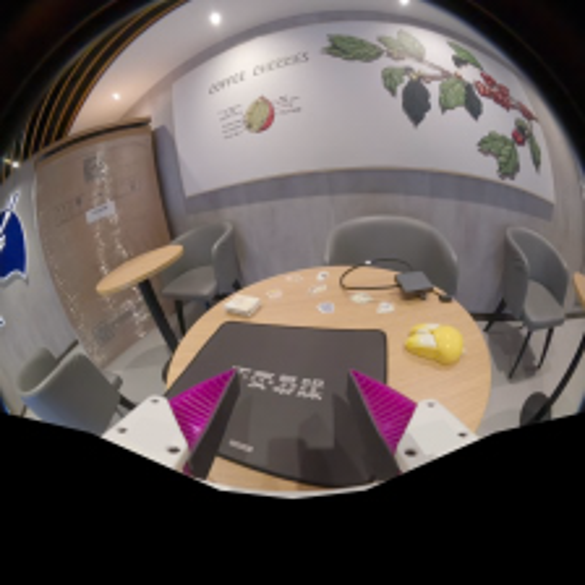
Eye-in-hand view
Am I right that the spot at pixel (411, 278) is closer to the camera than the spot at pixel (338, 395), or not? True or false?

false

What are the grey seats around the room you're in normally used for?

They are used for sitting on.

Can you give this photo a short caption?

Robot gripper at a café table

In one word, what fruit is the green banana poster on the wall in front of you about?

Cherries

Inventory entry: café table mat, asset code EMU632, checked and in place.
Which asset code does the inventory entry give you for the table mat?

EMU632

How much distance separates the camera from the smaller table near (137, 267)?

94.8 cm

